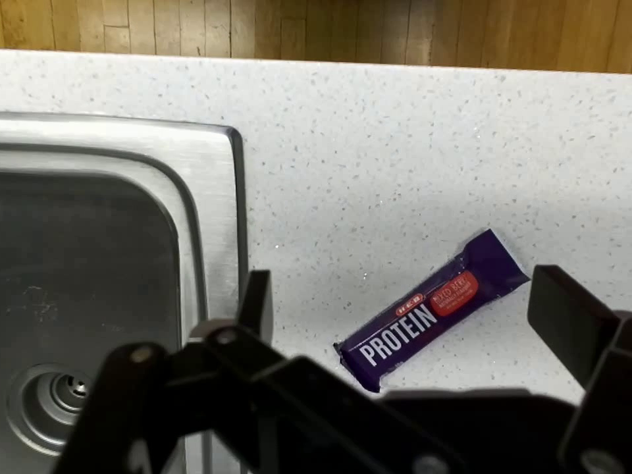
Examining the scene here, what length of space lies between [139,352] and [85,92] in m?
0.261

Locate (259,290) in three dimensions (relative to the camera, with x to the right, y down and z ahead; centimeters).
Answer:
(-1.7, 1.6, 14.2)

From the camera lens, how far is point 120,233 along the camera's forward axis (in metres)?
0.466

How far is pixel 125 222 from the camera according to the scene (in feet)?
1.513

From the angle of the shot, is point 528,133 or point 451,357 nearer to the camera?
point 528,133

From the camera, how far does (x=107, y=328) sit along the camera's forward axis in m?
0.500

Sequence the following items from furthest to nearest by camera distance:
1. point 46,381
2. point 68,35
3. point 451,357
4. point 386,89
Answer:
point 68,35, point 46,381, point 451,357, point 386,89

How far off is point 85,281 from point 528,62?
3.456ft

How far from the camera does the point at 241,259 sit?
0.340 metres

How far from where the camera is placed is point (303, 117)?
0.314m

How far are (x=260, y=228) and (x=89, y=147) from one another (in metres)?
0.125

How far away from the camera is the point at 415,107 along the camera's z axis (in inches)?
12.30

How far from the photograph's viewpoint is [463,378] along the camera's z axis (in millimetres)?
367

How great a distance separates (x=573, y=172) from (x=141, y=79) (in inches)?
11.49

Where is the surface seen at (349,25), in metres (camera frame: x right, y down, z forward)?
(0.076, -0.487, 1.100)

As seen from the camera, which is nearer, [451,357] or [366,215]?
[366,215]

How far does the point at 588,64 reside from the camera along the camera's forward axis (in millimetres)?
1105
